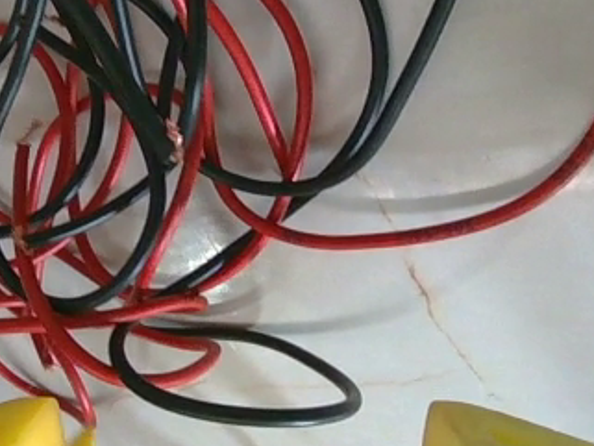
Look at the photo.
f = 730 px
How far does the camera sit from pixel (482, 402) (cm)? 17.3cm.
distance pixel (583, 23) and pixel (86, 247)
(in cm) 13.6cm.
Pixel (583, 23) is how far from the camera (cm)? 12.4cm.
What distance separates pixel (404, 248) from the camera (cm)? 16.1cm.
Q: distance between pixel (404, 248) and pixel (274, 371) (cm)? 5.7cm.
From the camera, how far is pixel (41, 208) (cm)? 19.0cm.
